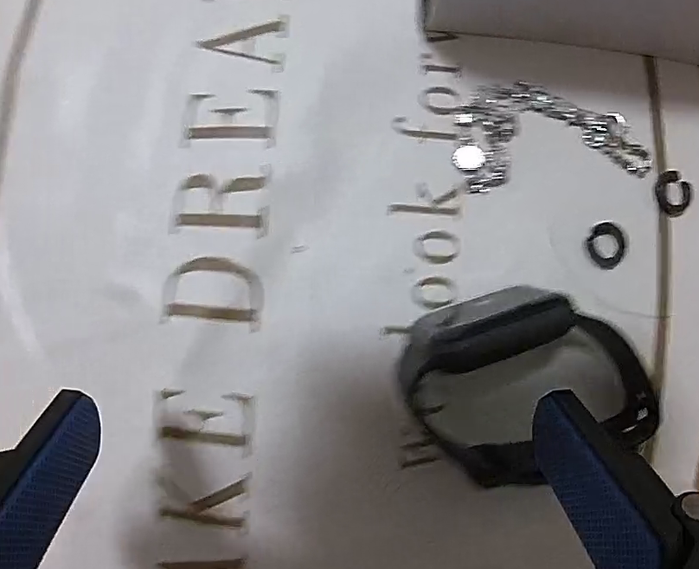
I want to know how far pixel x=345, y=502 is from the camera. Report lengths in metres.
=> 0.147 m
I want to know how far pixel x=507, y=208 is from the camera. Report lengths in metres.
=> 0.150 m
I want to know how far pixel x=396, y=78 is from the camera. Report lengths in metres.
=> 0.152 m
